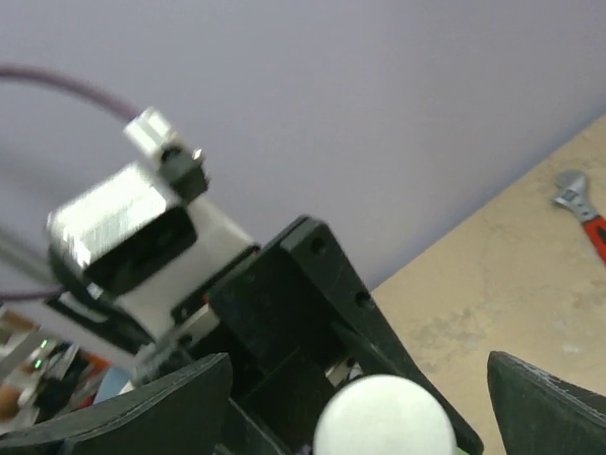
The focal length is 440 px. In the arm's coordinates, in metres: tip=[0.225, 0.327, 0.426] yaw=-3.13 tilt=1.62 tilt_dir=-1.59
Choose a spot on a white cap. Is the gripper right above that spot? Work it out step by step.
White cap: at (382, 439)
Going straight down, the gripper lands at: (452, 434)
Offset right in the picture: about 0.002 m
Offset up in the picture: about -0.027 m
Picture right, in the arm's axes = (cos(yaw), sin(yaw)) = (cos(-3.13), sin(-3.13)) = (-1.000, -0.012)
Picture up, in the arm's axes = (-sin(yaw), cos(yaw)) = (0.012, -1.000)
Move = offset right * picture right + offset up * picture up = 0.002 * (-1.000, -0.012) + (-0.027) * (0.012, -1.000) = (-0.002, 0.027) m
Target = tip + move = (0.225, 0.327) + (-0.002, 0.027) = (0.223, 0.354) m
Length of the move = sqrt((-0.002)^2 + 0.027^2) = 0.027 m
Lined up (within 0.02 m)? 0.027 >= 0.02, so no
